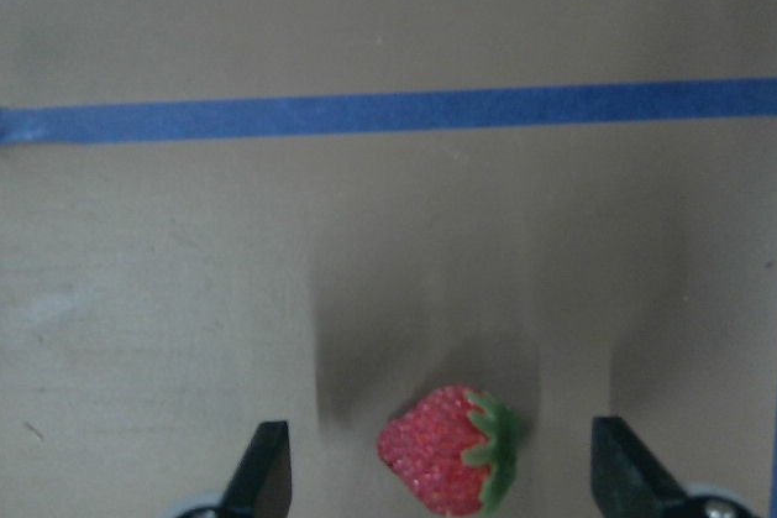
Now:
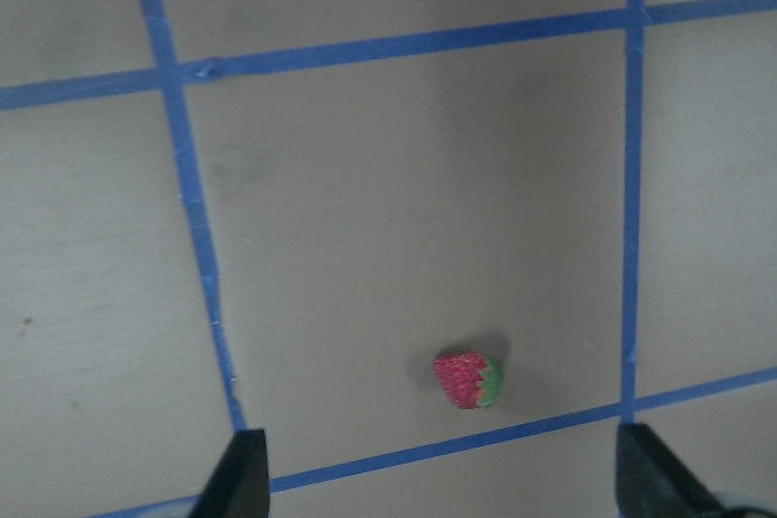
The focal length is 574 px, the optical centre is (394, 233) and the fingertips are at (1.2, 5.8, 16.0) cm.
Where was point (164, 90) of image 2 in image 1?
out of view
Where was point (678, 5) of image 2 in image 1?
out of view
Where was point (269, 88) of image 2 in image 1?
[89, 169]
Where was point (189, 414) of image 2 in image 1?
out of view
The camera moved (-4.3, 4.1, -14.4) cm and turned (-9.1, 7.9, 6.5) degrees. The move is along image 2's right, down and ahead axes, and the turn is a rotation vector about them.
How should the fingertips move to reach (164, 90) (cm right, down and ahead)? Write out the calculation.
Match in image 1: out of view, so can't triangulate
Depth by eye ≈ 27.1 cm
Right of the camera = (x - centre x) * depth / focal length = (164 - 394) * 27.1 / 574 = -10.9 cm
Down from the camera = (y - centre y) * depth / focal length = (90 - 233) * 27.1 / 574 = -6.8 cm
Offset = (right, down, depth) - fingertips = (-10.9, -6.8, 27.1) - (1.2, 5.8, 16.0) = (-12.1, -12.6, 11.1) cm
Would the fingertips close on that exact spot? no
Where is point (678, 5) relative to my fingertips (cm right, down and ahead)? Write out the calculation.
Match in image 1: out of view, so can't triangulate
Depth by eye ≈ 30.2 cm
Right of the camera = (x - centre x) * depth / focal length = (678 - 394) * 30.2 / 574 = 14.9 cm
Down from the camera = (y - centre y) * depth / focal length = (5 - 233) * 30.2 / 574 = -12.0 cm
Offset = (right, down, depth) - fingertips = (14.9, -12.0, 30.2) - (1.2, 5.8, 16.0) = (13.7, -17.8, 14.2) cm
Would the fingertips close on that exact spot? no
